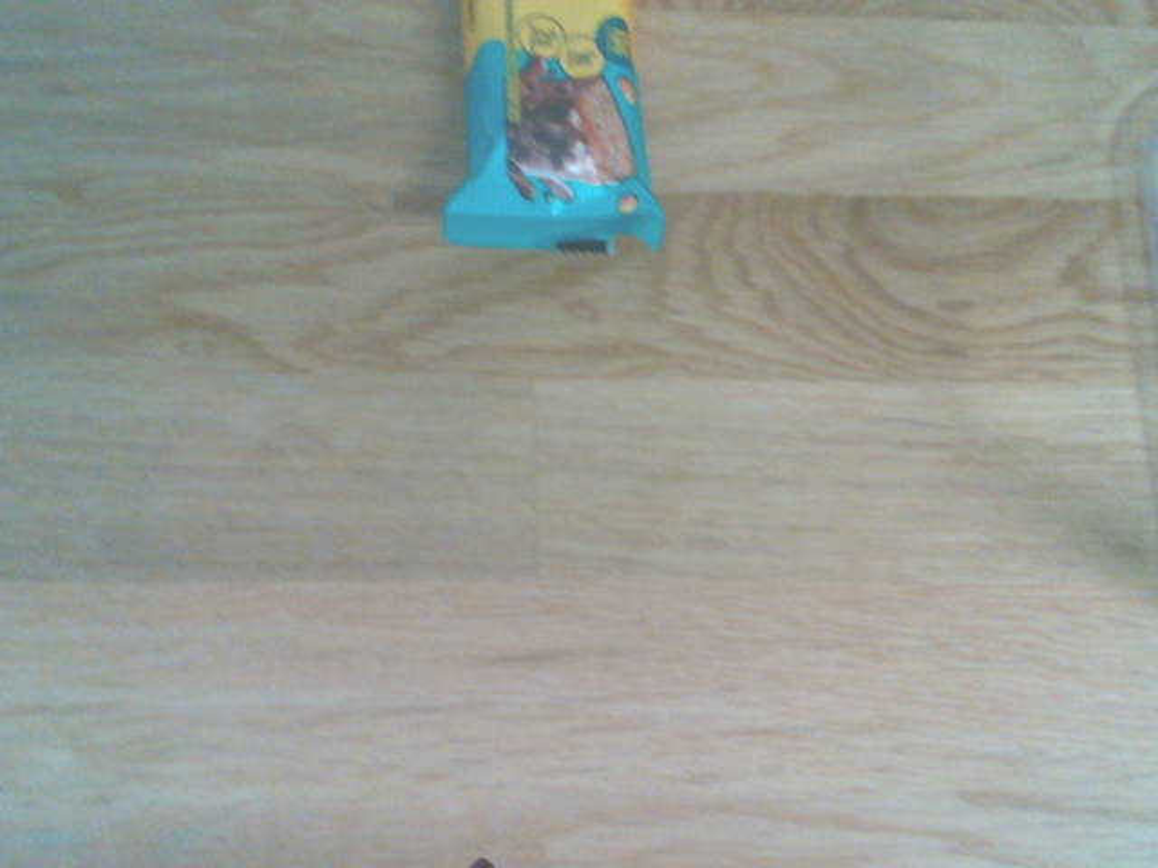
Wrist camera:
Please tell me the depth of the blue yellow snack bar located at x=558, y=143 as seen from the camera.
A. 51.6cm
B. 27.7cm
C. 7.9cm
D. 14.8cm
B. 27.7cm
